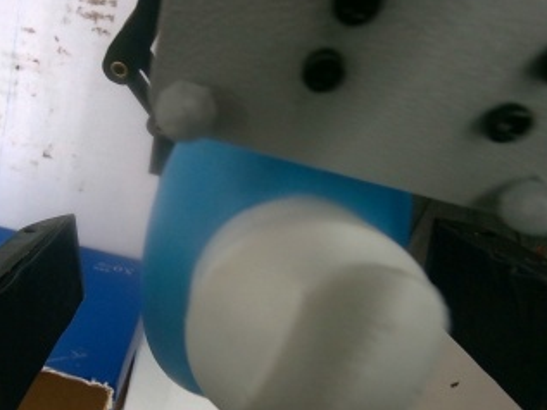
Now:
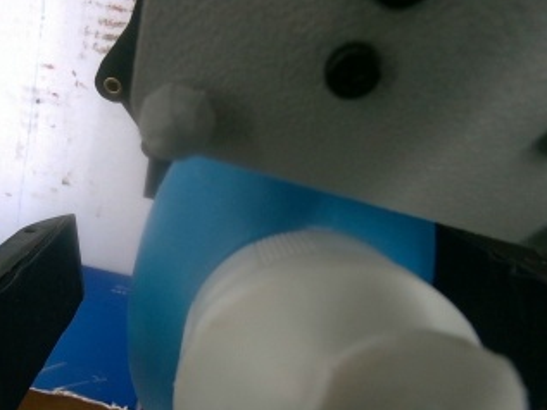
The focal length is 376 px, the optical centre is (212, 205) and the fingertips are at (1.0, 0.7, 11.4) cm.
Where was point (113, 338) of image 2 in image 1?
[94, 314]
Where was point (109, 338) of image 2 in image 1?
[90, 314]
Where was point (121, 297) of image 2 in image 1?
[104, 274]
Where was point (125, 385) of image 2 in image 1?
[106, 360]
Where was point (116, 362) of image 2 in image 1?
[98, 339]
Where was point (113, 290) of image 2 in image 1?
[95, 267]
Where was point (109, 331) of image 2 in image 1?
[91, 307]
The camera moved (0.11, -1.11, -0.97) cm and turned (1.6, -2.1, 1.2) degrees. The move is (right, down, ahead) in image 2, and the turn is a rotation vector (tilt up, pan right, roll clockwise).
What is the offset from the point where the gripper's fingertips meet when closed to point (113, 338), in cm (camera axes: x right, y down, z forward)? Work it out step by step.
Match in image 1: (94, 314)
Lens distortion: small, but the shift is too small to rely on once the turn is undone
Depth by eye ≈ 27.5 cm
Right of the camera = (x − centre x) × depth ÷ focal length = (113 − 212) × 27.5 ÷ 376 = -7.2 cm
Down from the camera = (y − centre y) × depth ÷ focal length = (338 − 205) × 27.5 ÷ 376 = 9.7 cm
From the fingertips = (right, down, depth) − fingertips = (-7.2, 9.7, 27.5) − (1.0, 0.7, 11.4) = (-8.2, 9.0, 16.1) cm
Would closing now pinch that exact spot? no
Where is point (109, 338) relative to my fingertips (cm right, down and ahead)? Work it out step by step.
Match in image 1: (90, 314)
Lens distortion: small
Without the rotation = (90, 314) rotated by (-1.6, 2.1, -1.2) degrees = (106, 327)
Shift in y = 327 − 338 = -11 px
Pixels from centre = 327 − 205 = 122 px
Depth = (focal length × move down − pixels from centre × move ahead) ÷ shift = (376 × (-1.11) − 122 × (-0.97)) ÷ (-11) = (-417.36 − (-118.34)) ÷ (-11) = -299.02 ÷ (-11) = 27.2 cm
Right of the camera = (x − centre x) × depth ÷ focal length = (109 − 212) × 27.2 ÷ 376 = -7.5 cm
Down from the camera = (y − centre y) × depth ÷ focal length = (338 − 205) × 27.2 ÷ 376 = 9.6 cm
From the fingertips = (right, down, depth) − fingertips = (-7.5, 9.6, 27.2) − (1.0, 0.7, 11.4) = (-8.5, 8.9, 15.8) cm
Would closing now pinch that exact spot? no
